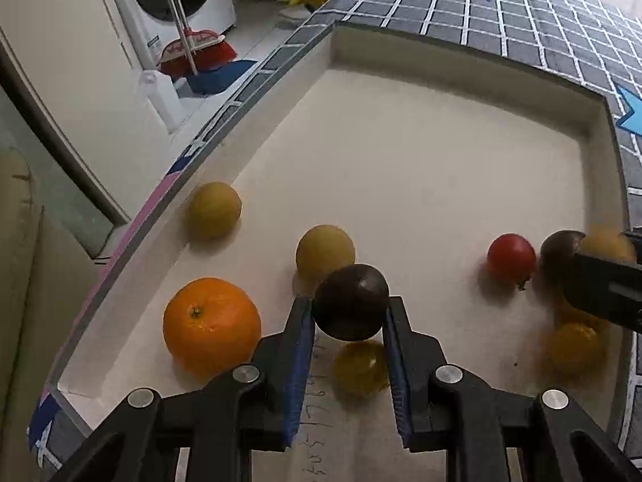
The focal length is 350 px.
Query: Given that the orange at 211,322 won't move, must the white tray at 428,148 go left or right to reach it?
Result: Left
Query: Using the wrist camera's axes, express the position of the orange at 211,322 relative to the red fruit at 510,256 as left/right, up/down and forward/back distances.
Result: Left by 4.5 inches, then down by 0.8 inches, then back by 1.0 inches
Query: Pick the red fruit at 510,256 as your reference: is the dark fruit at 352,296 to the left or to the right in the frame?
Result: Left
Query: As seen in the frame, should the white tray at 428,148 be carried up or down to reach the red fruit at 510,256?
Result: Down
